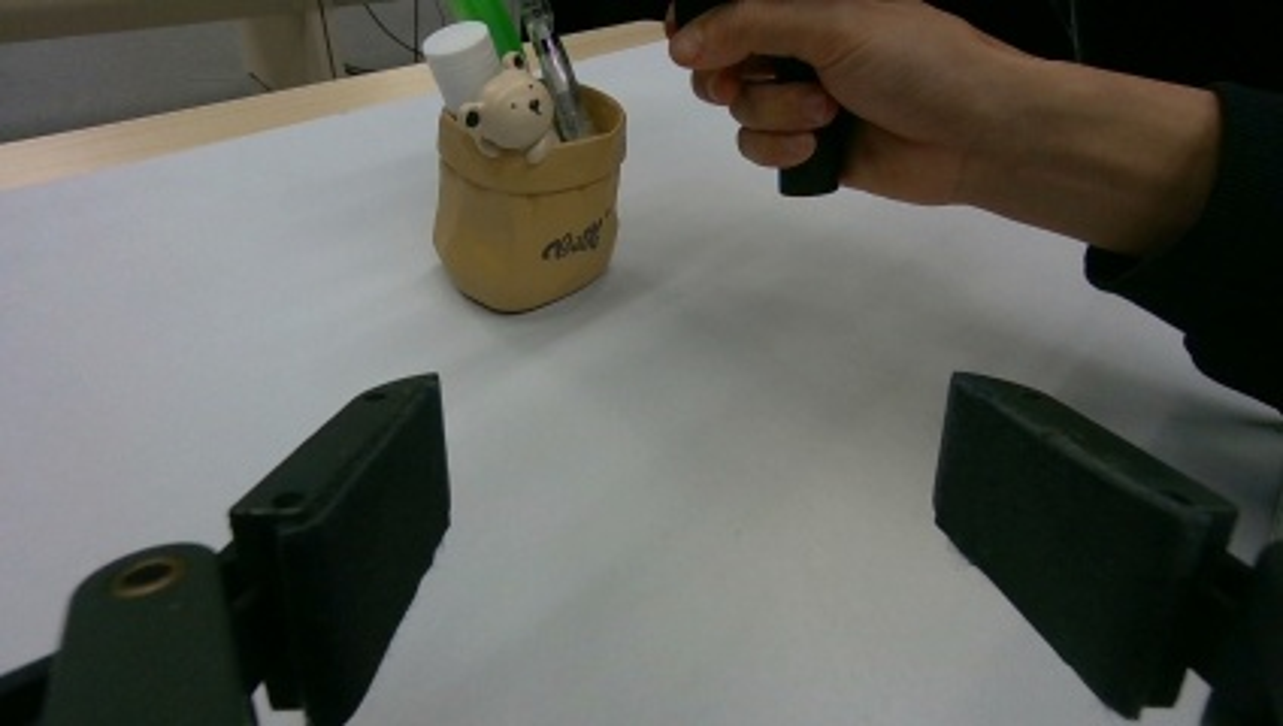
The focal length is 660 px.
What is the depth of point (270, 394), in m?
0.243
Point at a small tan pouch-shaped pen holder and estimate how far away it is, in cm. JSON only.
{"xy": [528, 219], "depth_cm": 26.2}
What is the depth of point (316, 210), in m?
0.333
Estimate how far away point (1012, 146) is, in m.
0.234
